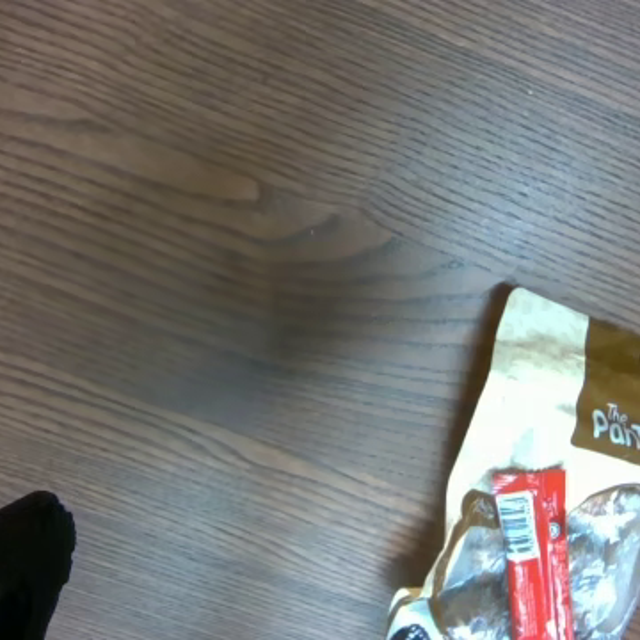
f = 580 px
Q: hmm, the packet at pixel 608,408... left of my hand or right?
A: Right
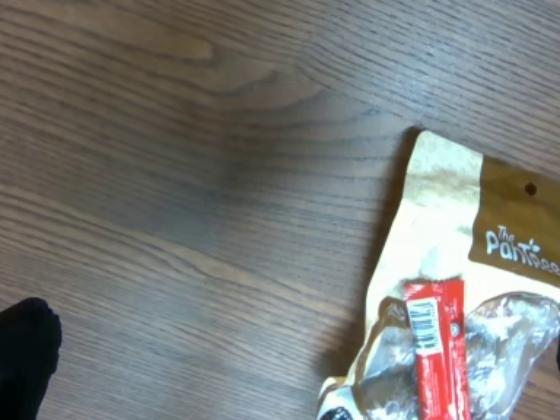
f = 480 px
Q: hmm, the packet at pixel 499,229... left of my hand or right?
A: Right
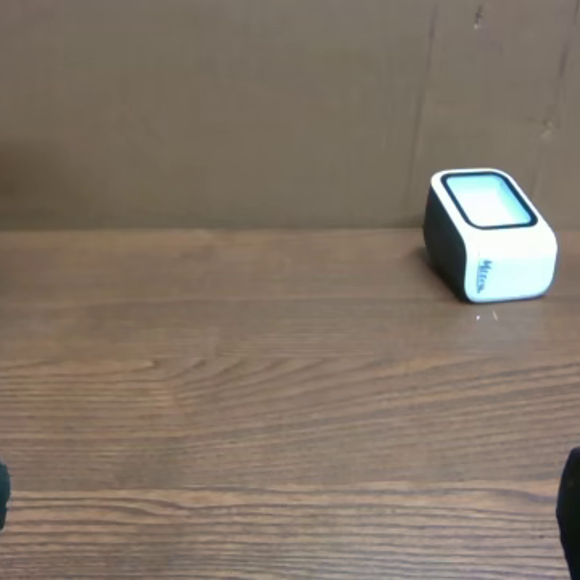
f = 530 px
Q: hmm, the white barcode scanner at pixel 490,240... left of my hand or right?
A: Right
